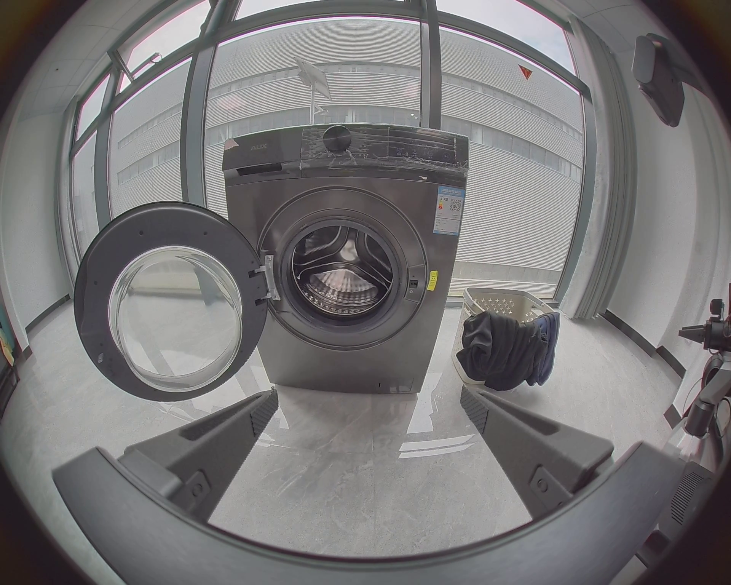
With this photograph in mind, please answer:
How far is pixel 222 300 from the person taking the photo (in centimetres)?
34.9

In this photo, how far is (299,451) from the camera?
48.8cm

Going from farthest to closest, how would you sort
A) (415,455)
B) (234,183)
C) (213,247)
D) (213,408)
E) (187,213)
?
(213,408)
(415,455)
(234,183)
(213,247)
(187,213)

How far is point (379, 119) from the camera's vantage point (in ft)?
2.908

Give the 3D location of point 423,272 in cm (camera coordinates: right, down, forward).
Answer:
(14.7, -4.6, 48.4)

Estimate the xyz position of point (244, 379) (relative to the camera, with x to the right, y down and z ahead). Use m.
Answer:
(-0.502, 0.368, 0.716)

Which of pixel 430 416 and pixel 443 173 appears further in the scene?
pixel 430 416

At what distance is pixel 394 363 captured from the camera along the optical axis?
61.7cm

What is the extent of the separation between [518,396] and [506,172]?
1314 millimetres

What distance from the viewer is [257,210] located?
1.386ft

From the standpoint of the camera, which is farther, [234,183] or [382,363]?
[382,363]

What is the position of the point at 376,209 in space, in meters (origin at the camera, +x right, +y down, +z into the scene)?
(0.025, -0.181, 0.422)

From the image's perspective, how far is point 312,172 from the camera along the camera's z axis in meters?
0.383

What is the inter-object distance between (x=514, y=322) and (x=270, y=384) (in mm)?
924

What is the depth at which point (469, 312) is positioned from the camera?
70.3cm

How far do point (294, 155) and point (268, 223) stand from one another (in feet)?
0.555

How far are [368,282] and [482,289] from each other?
562 millimetres

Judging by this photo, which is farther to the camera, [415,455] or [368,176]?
[415,455]

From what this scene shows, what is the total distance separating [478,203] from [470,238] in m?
0.241

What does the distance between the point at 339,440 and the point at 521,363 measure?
683mm

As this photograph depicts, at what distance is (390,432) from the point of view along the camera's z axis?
22.23 inches

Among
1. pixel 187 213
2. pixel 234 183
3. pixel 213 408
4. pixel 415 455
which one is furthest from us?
pixel 213 408

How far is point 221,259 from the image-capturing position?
36.7 centimetres
